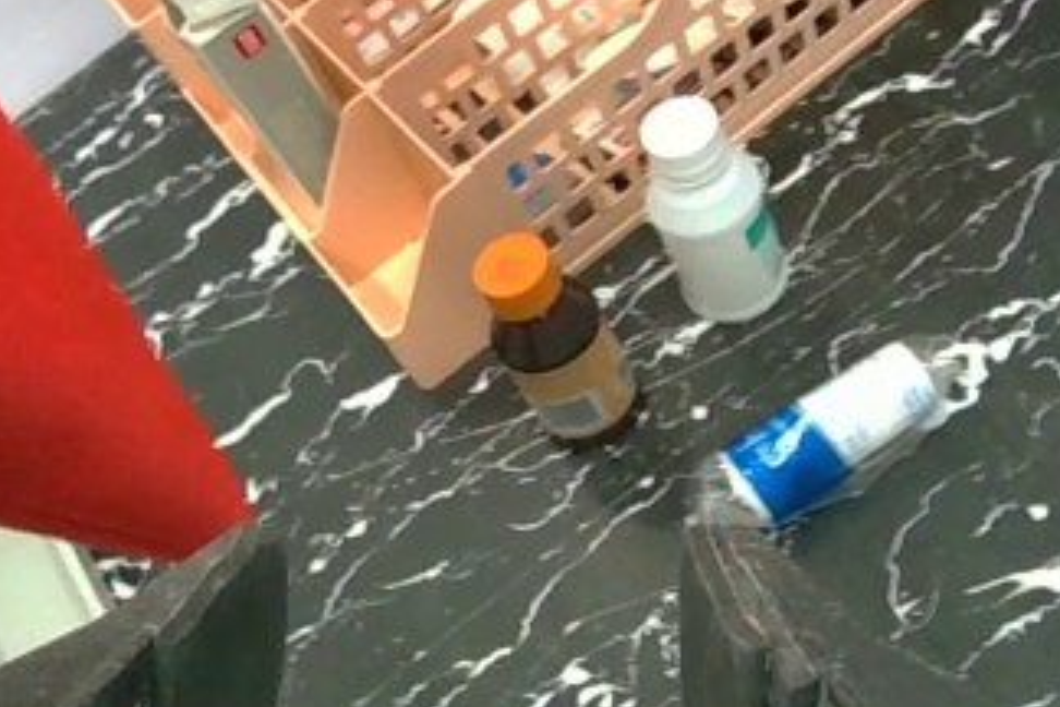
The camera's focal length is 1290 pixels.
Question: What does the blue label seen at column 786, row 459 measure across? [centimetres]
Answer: 3.3 cm

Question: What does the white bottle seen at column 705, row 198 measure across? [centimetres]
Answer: 4.3 cm

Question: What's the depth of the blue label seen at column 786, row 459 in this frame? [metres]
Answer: 0.468 m

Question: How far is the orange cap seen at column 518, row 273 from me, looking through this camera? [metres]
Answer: 0.462 m

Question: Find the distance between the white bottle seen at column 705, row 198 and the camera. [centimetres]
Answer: 48.5 cm

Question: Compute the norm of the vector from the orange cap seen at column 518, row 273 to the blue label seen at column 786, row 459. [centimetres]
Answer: 11.8 cm

